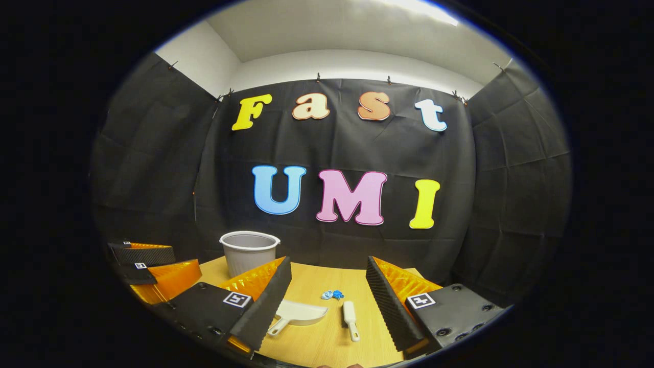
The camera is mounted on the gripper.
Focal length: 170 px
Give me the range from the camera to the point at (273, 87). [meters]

0.892 meters

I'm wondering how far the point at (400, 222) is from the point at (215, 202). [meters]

1.104 meters

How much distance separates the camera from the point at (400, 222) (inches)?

30.2 inches

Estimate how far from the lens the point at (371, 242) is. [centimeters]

78.3 centimeters

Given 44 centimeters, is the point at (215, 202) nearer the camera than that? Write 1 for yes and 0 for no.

0

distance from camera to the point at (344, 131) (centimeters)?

81.4 centimeters

